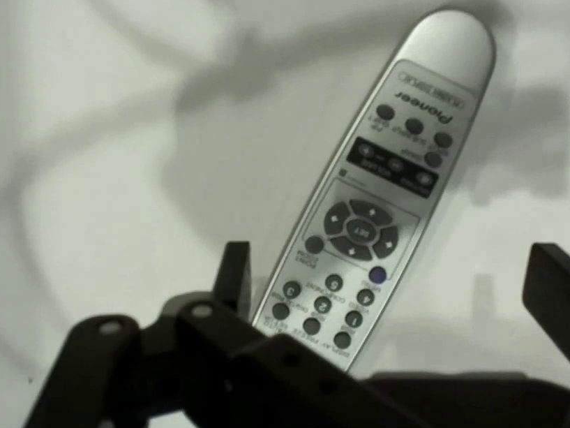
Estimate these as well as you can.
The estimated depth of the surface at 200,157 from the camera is 22.2 cm.
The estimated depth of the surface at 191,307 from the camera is 11.6 cm.
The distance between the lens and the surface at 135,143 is 22.4 cm.
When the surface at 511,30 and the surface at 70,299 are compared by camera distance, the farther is the surface at 70,299.
